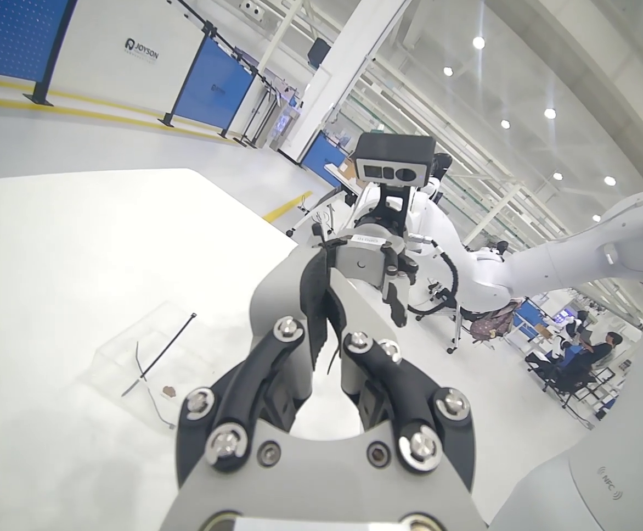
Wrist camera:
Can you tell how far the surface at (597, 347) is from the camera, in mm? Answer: Somewhere near 3298 mm.
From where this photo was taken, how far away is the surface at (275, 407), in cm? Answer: Looks like 7.9 cm.
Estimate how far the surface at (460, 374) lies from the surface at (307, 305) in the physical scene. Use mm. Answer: The distance is about 2690 mm.
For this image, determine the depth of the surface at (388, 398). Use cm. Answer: It's about 7.3 cm away.
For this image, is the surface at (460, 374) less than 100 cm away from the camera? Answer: No
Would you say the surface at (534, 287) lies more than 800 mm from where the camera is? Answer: No
